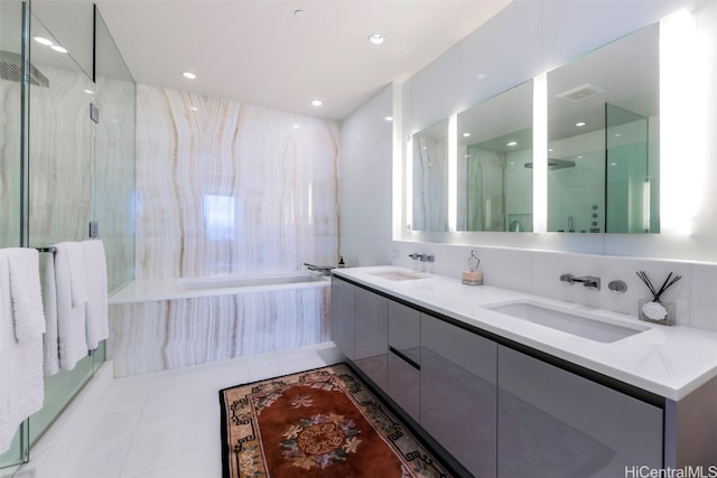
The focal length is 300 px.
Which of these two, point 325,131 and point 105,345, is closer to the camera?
point 105,345

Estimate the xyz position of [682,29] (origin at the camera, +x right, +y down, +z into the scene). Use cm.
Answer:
(134, -86, 125)

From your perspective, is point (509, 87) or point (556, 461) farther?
point (509, 87)

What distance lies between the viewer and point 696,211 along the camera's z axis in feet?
3.96

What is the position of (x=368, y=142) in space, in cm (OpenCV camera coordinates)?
(11, -108, 340)

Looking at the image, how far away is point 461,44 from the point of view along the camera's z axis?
7.48 feet

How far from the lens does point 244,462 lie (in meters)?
1.55

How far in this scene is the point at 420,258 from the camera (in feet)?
8.34

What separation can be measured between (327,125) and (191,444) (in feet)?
11.9

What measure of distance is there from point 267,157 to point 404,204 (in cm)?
187

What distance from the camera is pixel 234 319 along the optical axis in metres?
2.78

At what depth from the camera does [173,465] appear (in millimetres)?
1543

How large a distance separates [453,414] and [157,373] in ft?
7.85

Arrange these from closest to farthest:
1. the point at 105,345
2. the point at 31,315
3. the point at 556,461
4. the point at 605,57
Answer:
the point at 556,461, the point at 31,315, the point at 605,57, the point at 105,345

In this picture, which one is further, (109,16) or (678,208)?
(109,16)

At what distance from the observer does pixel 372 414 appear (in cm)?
195

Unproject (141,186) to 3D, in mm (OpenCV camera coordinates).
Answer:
(-2249, -546, 3137)

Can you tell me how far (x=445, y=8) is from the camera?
6.40 feet

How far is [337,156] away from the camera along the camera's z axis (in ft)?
13.5

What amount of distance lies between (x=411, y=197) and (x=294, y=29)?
5.32ft

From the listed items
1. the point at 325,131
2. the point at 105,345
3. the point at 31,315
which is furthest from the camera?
the point at 325,131

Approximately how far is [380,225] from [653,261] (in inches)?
86.0

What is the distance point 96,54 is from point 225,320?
225 cm
